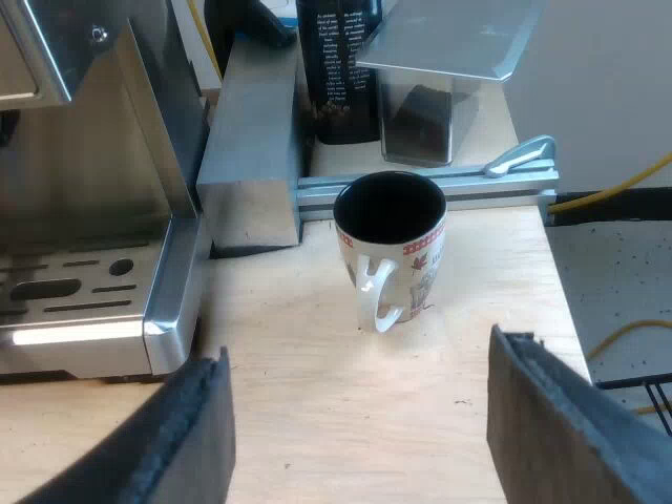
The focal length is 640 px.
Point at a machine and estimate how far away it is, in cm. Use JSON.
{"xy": [84, 158], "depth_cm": 51.8}
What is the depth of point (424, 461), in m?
0.43
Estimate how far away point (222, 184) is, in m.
0.54
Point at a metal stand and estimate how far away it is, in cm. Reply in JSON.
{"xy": [436, 74], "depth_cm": 54.9}
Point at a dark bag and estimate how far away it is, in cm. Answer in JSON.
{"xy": [338, 68], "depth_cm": 63.5}
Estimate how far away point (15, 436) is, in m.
0.47
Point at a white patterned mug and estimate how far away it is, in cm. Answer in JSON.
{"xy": [391, 247], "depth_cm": 43.6}
